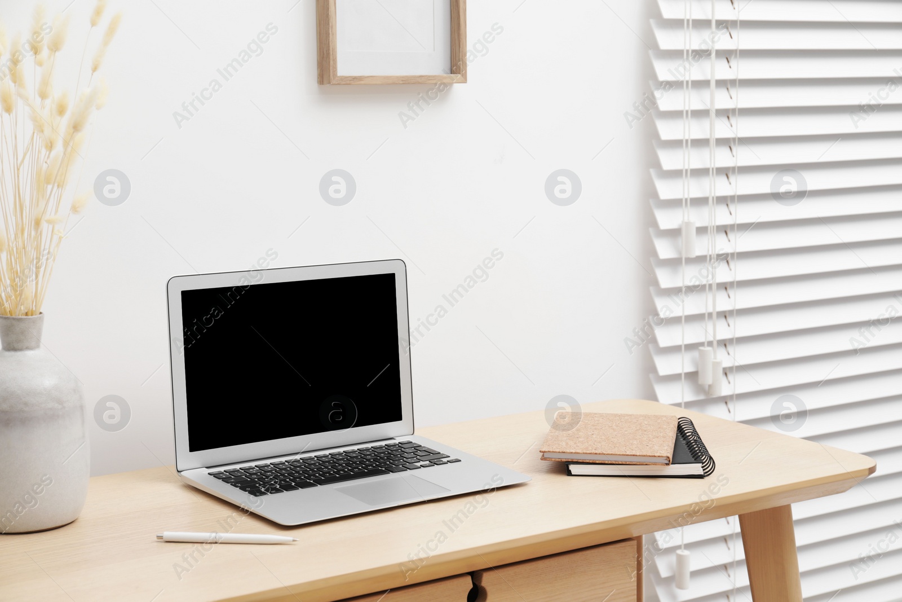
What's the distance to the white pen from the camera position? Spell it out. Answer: one hundred forty-four centimetres
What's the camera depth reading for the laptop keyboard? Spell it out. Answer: one hundred sixty-four centimetres
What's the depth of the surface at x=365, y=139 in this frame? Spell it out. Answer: one hundred ninety centimetres
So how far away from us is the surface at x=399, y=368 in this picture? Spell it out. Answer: one hundred seventy-seven centimetres
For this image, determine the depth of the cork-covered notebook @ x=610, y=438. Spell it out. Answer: one hundred sixty-nine centimetres
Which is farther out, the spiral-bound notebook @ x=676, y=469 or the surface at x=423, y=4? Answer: the surface at x=423, y=4
